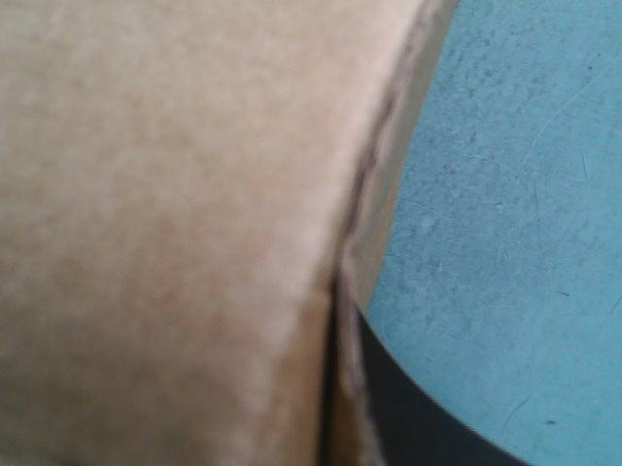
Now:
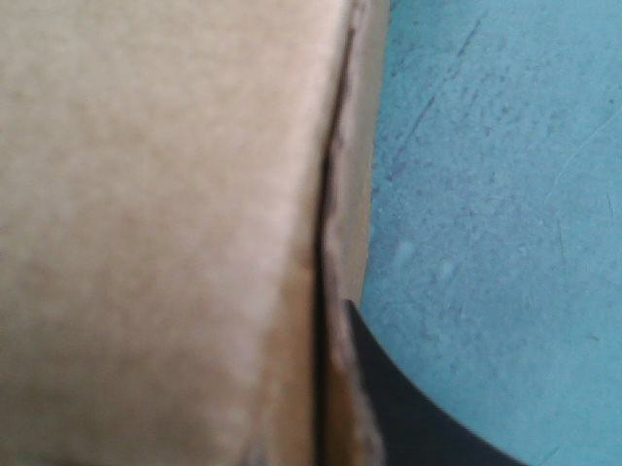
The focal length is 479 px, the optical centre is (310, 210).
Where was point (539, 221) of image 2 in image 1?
[517, 181]
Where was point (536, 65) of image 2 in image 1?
[520, 30]
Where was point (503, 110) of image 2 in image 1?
[487, 72]
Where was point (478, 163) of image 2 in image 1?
[460, 123]
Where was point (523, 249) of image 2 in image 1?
[500, 208]
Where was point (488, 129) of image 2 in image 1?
[472, 91]
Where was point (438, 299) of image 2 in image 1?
[416, 253]
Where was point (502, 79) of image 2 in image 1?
[487, 42]
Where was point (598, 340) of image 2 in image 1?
[568, 295]
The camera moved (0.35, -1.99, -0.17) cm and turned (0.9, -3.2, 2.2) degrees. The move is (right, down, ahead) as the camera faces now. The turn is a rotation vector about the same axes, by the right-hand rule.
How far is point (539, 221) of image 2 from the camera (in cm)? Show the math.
Match in image 1: (517, 181)
Lens distortion: small
Without the rotation = (517, 181) rotated by (-0.9, 3.2, -2.2) degrees = (548, 179)
Shift in y = 179 - 221 = -42 px
Pixels from centre = 179 - 210 = -31 px
Depth = (focal length × move down - pixels from centre × move ahead) / shift = (479 × (-1.99) - (-31) × (-0.17)) / (-42) = (-953.21 - 5.27) / (-42) = -958.48 / (-42) = 22.8 cm
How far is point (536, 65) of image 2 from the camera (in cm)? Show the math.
Match in image 1: (520, 30)
Lens distortion: small
Without the rotation = (520, 30) rotated by (-0.9, 3.2, -2.2) degrees = (544, 25)
Shift in y = 25 - 65 = -40 px
Pixels from centre = 25 - 210 = -185 px
Depth = (focal length × move down - pixels from centre × move ahead) / shift = (479 × (-1.99) - (-185) × (-0.17)) / (-40) = (-953.21 - 31.45) / (-40) = -984.66 / (-40) = 24.6 cm
